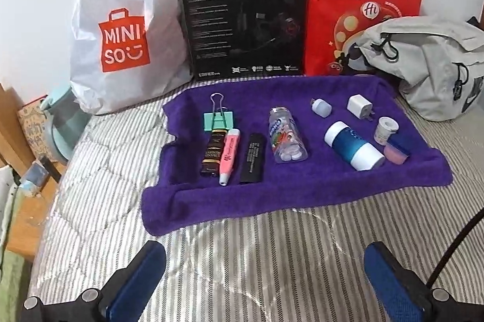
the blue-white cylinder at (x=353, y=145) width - 35 mm
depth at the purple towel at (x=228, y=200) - 244 mm
